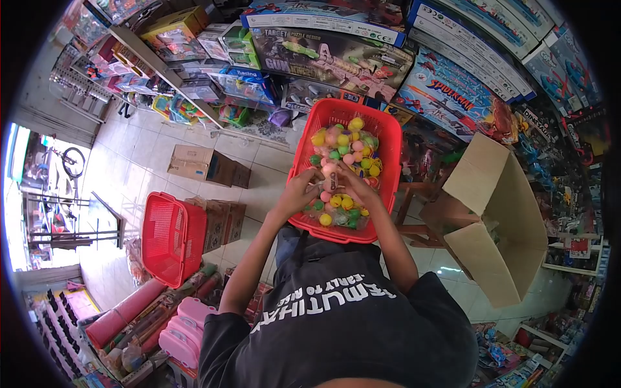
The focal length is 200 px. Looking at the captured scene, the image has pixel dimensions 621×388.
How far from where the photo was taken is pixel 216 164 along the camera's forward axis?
0.944m

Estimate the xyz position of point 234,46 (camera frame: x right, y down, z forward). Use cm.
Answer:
(-25.0, -48.4, 47.8)

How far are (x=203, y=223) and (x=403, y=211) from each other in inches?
43.09

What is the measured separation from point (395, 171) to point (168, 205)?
1.038 m

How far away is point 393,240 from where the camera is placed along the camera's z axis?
43.0 centimetres

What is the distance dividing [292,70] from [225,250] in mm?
1413

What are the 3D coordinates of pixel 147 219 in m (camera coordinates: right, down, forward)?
(-0.787, 0.117, 0.708)

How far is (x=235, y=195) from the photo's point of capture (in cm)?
145.7

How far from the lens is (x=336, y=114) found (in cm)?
84.1

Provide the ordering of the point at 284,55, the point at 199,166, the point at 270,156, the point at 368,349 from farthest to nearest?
the point at 270,156
the point at 199,166
the point at 284,55
the point at 368,349

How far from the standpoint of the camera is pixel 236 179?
4.071ft

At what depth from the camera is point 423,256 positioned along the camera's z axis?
129.8cm

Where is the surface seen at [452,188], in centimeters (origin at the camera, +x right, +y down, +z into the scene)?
(36.3, -1.5, 42.2)

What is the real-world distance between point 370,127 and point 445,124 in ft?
0.881

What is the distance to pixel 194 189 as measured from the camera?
1.492 m

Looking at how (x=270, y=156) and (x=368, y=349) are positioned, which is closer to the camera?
(x=368, y=349)

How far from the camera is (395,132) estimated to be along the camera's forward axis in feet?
1.793

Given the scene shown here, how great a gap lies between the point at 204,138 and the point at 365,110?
1.428 meters

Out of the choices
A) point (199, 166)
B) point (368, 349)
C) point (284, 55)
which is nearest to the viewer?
point (368, 349)

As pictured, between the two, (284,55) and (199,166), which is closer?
(284,55)

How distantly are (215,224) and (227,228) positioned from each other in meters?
0.164

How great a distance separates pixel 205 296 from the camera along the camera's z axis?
0.972m

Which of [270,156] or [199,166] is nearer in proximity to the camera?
[199,166]
